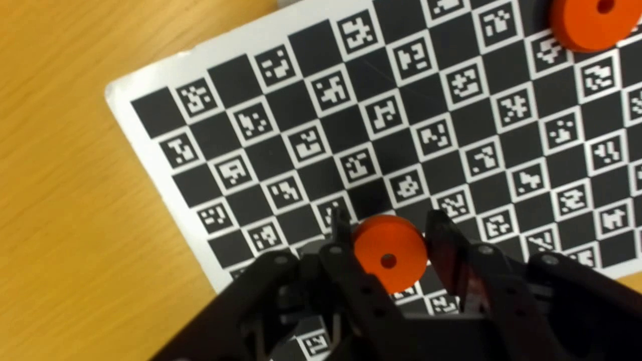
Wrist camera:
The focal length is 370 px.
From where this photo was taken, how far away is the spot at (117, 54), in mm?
187mm.
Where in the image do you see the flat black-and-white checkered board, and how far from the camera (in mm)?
(346, 130), 180mm
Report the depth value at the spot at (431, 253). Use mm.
163mm.
